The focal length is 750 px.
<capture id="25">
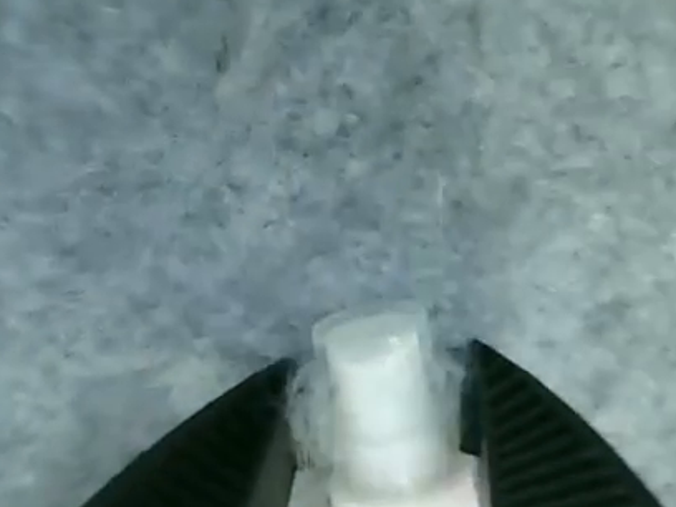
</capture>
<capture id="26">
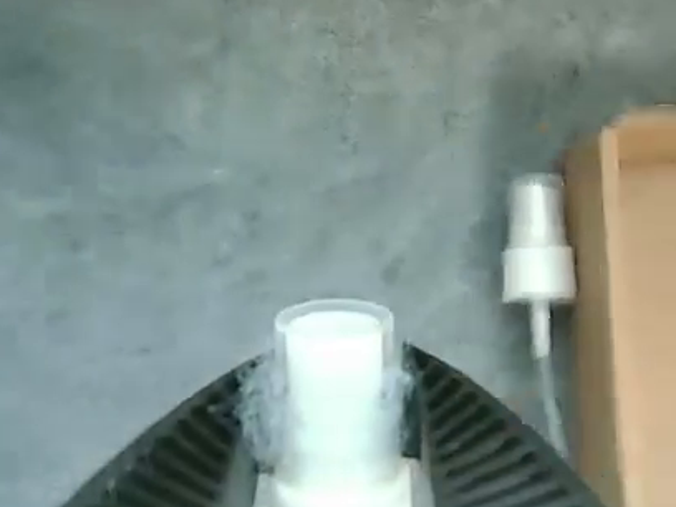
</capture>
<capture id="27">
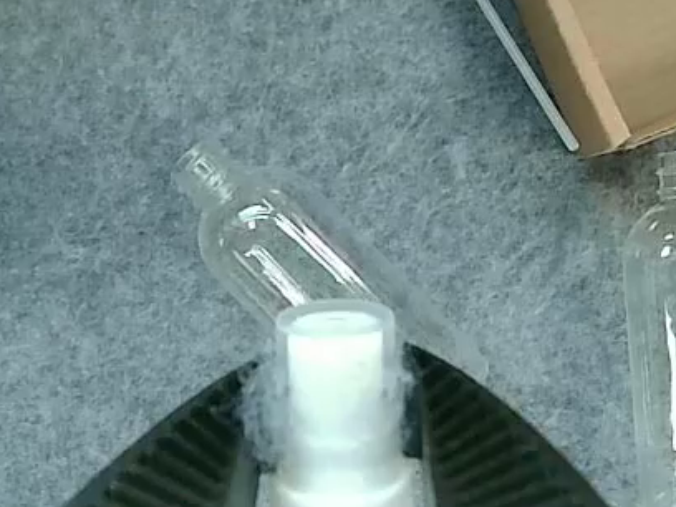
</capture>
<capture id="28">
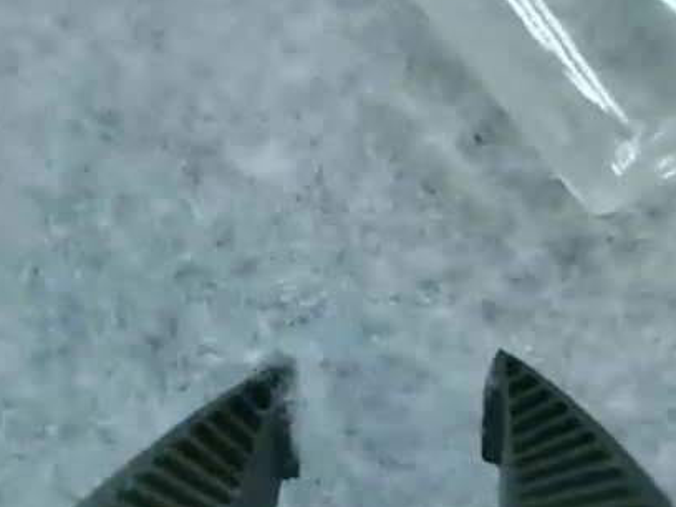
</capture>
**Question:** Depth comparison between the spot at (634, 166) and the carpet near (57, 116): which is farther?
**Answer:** carpet near (57, 116)

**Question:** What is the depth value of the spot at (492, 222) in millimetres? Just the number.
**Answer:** 151

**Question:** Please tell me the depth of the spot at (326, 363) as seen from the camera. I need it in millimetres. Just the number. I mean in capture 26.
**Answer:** 118

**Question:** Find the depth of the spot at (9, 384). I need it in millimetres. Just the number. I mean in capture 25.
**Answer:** 108

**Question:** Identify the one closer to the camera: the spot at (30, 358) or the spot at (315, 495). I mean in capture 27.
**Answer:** spot at (315, 495)

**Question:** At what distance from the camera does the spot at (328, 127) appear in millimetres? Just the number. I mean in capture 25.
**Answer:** 101

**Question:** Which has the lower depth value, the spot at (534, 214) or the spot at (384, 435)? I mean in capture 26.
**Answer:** spot at (384, 435)

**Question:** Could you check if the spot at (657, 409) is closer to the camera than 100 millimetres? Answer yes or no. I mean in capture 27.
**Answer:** no

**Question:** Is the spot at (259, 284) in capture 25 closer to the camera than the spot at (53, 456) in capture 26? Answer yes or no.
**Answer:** yes

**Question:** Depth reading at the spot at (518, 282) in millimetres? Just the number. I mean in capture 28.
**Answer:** 147

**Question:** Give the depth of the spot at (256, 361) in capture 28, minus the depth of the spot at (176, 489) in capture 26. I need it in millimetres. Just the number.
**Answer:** 62

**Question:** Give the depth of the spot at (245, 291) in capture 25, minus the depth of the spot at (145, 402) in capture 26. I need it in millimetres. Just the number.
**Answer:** -139

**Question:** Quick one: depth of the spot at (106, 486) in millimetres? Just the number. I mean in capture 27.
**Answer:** 98

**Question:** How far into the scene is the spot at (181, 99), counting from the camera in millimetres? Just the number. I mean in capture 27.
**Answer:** 248

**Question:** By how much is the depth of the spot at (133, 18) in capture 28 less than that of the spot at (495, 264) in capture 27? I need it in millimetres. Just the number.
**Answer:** 62

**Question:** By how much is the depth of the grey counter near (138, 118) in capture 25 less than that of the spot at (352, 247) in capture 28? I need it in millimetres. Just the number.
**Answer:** 61

